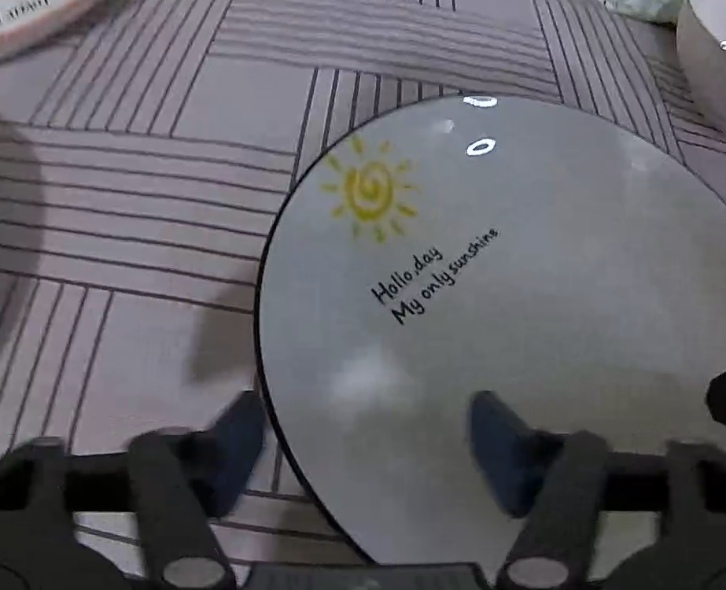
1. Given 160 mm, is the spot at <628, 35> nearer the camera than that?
no
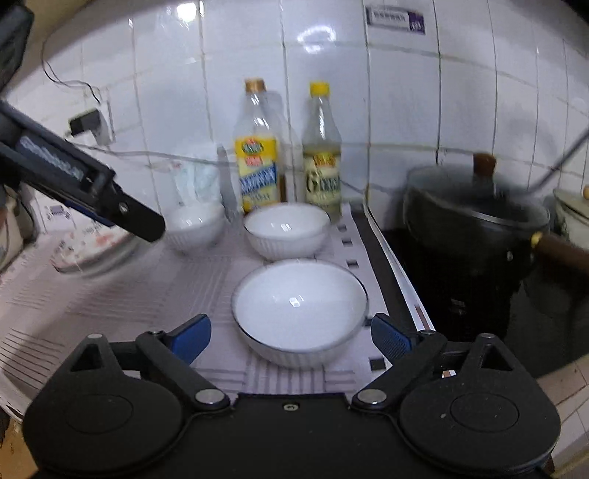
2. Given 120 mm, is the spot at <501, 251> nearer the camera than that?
no
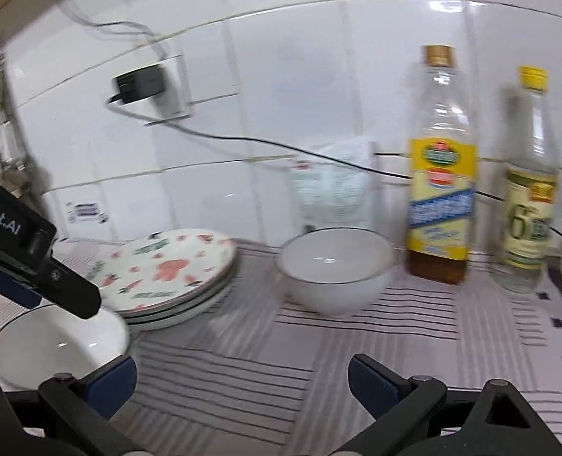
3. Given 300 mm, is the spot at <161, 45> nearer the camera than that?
no
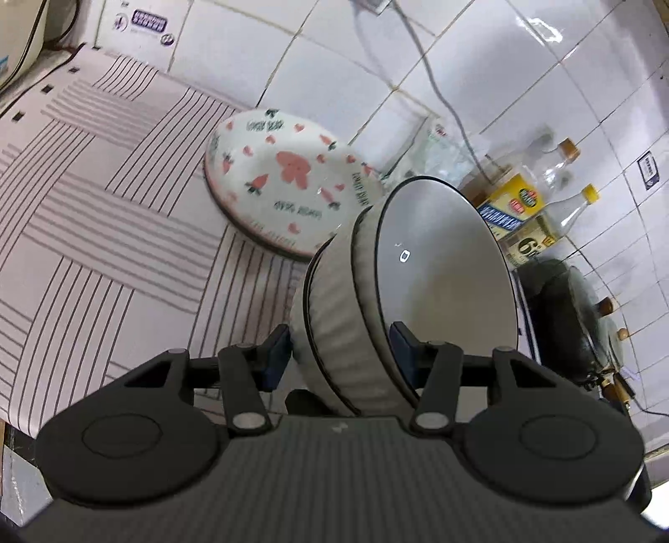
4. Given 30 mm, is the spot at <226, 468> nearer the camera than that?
no
